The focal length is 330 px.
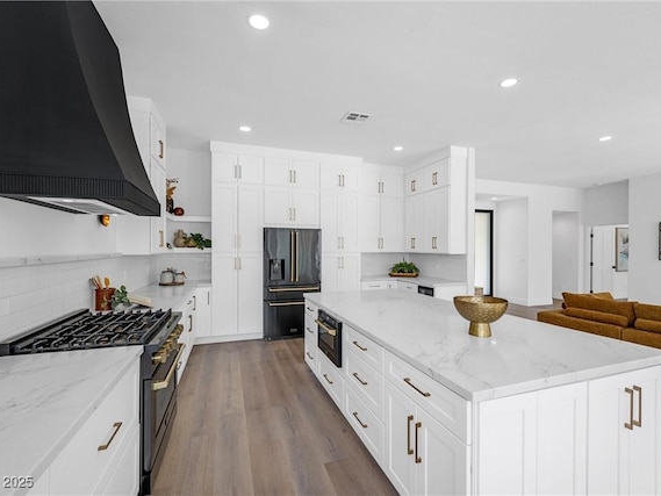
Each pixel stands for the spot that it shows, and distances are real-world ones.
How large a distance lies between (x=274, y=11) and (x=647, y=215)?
7903mm

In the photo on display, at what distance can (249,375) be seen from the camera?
3.39 m

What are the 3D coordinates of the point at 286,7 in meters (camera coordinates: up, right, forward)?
(1.39, -0.25, 1.91)

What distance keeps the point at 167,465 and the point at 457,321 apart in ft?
6.56

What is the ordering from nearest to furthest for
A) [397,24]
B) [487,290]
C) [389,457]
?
1. [389,457]
2. [397,24]
3. [487,290]

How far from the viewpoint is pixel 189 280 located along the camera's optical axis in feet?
15.8

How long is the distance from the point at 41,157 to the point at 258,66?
164 centimetres

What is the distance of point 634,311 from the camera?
10.4 feet

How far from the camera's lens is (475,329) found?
1.74 meters

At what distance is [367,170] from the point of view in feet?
18.3

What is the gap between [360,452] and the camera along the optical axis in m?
2.12

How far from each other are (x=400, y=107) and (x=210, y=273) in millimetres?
3491

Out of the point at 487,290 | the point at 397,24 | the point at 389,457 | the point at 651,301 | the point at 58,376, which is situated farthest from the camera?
the point at 487,290

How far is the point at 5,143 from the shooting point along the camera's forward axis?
4.76 ft

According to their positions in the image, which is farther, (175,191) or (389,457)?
(175,191)

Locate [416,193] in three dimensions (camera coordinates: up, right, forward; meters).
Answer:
(0.91, 1.44, 5.44)

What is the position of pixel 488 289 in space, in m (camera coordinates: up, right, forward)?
(-1.07, 4.06, 8.32)

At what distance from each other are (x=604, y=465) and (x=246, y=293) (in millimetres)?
4063

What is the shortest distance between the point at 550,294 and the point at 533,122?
5.43m

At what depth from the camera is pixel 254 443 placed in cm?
225

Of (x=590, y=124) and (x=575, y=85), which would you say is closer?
(x=575, y=85)

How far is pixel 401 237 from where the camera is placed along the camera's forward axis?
5815mm

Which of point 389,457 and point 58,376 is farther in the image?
point 389,457
